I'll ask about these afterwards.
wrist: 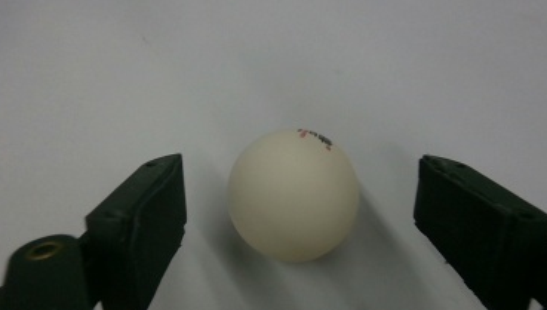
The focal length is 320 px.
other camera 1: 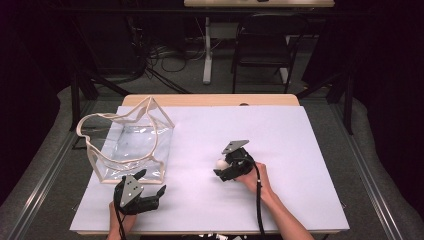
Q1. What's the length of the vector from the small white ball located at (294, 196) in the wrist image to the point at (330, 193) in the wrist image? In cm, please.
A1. 1.0 cm

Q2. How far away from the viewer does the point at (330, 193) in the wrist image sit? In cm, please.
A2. 8.5 cm

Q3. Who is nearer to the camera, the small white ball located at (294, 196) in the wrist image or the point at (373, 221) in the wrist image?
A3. the small white ball located at (294, 196) in the wrist image

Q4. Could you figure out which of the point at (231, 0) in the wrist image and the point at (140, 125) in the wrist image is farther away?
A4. the point at (231, 0) in the wrist image

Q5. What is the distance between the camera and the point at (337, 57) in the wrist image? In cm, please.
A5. 14.7 cm

